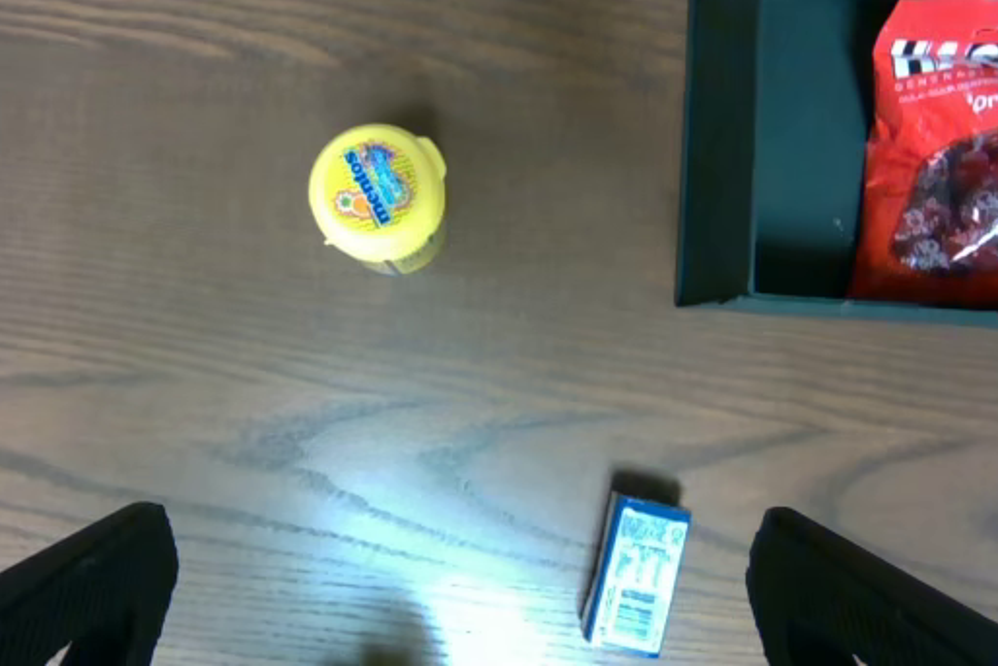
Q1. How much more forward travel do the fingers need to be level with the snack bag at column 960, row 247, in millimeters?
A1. 217 millimeters

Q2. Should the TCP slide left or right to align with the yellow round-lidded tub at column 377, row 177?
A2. Left

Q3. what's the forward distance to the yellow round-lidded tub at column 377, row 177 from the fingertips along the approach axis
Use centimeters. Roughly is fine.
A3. 18 centimeters

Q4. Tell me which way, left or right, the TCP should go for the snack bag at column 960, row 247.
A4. Right

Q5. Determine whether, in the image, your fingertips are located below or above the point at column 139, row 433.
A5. Below

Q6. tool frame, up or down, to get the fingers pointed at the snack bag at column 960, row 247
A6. Down

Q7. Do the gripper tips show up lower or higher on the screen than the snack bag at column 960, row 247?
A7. Lower

